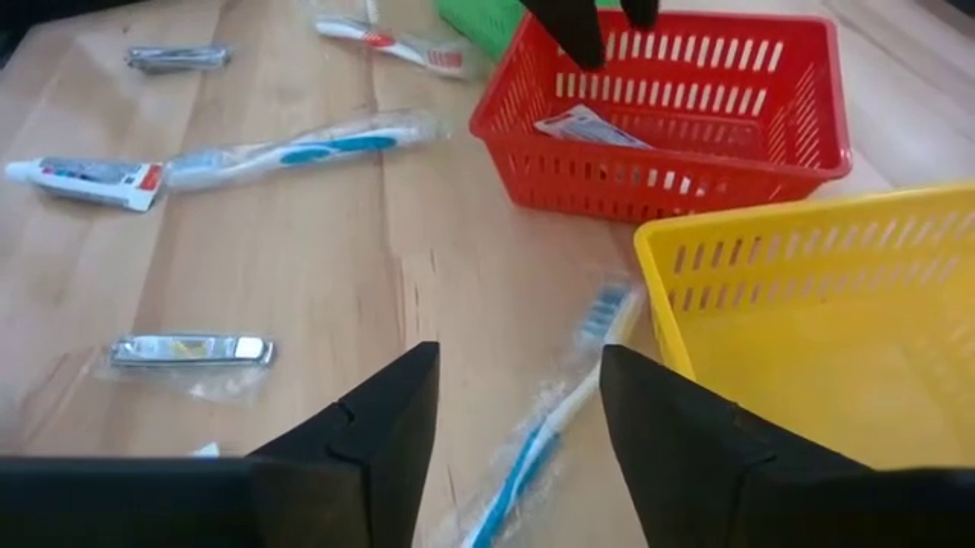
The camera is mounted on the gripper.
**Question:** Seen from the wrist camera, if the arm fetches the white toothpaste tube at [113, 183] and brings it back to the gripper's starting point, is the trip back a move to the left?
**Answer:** no

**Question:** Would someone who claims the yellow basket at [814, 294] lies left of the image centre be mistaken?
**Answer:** yes

